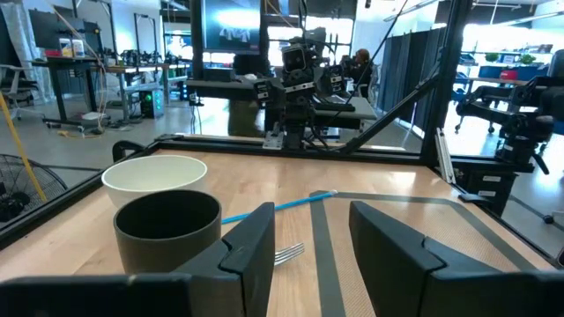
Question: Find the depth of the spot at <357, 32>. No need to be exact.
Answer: Roughly 442 centimetres.

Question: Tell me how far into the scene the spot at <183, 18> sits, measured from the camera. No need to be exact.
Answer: Roughly 465 centimetres.

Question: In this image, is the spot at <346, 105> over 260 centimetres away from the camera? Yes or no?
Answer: No.

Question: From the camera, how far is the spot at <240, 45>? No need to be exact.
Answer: Roughly 133 centimetres.

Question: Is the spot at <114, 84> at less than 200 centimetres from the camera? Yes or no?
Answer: No.

